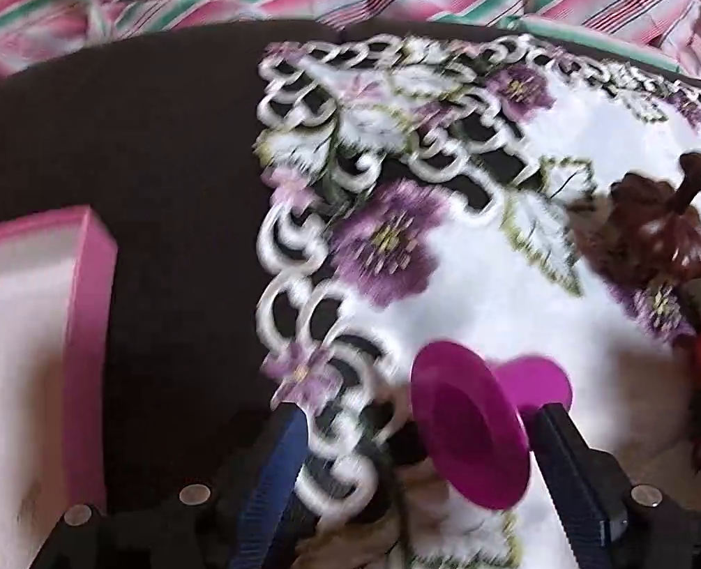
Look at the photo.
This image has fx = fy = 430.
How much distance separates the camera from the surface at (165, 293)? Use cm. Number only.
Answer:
16.1
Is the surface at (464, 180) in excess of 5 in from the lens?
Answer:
Yes.
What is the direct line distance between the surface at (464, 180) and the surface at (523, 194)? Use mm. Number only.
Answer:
30
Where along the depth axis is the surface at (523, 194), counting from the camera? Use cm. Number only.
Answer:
19.0
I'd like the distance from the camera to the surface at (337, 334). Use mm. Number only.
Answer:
157
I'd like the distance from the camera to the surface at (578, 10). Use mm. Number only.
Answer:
374
